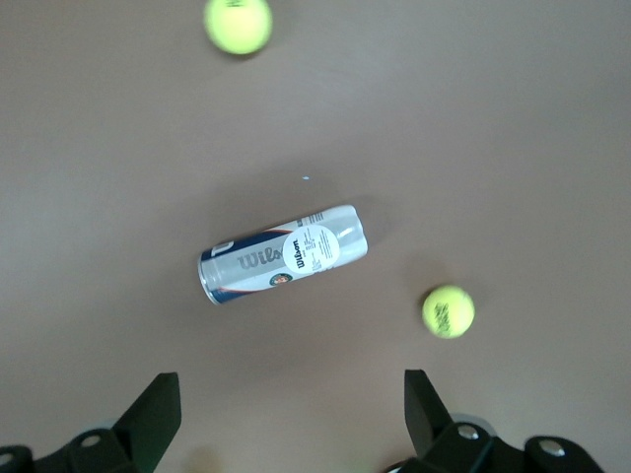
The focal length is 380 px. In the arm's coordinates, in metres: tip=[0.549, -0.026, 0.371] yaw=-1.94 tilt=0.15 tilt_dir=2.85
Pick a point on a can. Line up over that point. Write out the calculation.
Can: pixel (314, 243)
Spot straight below the gripper: (303, 208)
Offset right in the picture ~ 0.013 m
Offset up in the picture ~ -0.030 m
Picture right, in the arm's axes = (cos(yaw), sin(yaw)) = (cos(-1.94), sin(-1.94)) = (-0.361, -0.933)
Picture up, in the arm's axes = (-sin(yaw), cos(yaw)) = (0.933, -0.361)
Move = offset right * picture right + offset up * picture up = 0.013 * (-0.361, -0.933) + (-0.030) * (0.933, -0.361) = (-0.033, -0.001) m
Goal = tip + move = (0.549, -0.026) + (-0.033, -0.001) = (0.516, -0.027) m
Length of the move = sqrt((-0.033)**2 + (-0.001)**2) = 0.033 m
Lined up before the move (within 0.02 m)? 0.033 >= 0.02, so no
